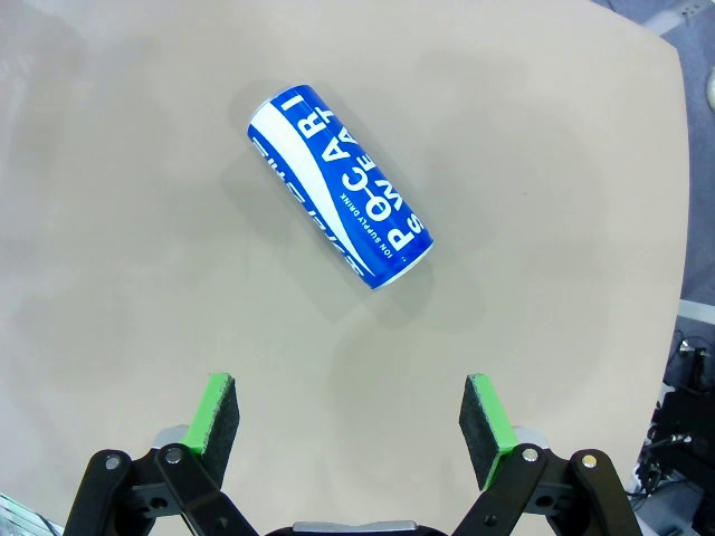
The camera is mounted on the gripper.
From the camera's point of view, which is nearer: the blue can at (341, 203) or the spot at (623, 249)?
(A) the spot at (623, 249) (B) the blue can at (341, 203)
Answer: B
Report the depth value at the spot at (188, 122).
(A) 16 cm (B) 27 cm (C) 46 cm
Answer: B
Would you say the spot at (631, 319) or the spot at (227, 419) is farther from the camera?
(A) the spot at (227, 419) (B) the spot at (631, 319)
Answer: B
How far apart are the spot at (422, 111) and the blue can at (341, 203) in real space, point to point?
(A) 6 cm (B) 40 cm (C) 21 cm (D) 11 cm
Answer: D
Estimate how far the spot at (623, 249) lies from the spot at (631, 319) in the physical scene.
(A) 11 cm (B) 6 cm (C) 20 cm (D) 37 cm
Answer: B
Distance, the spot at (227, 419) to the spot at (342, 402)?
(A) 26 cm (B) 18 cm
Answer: B
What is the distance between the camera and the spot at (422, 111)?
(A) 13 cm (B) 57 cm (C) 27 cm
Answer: C
